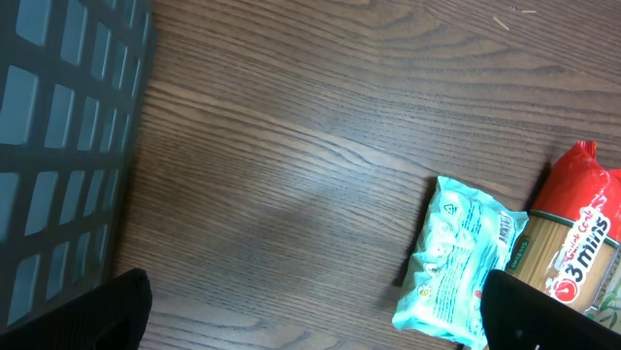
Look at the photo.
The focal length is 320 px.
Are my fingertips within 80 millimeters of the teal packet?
No.
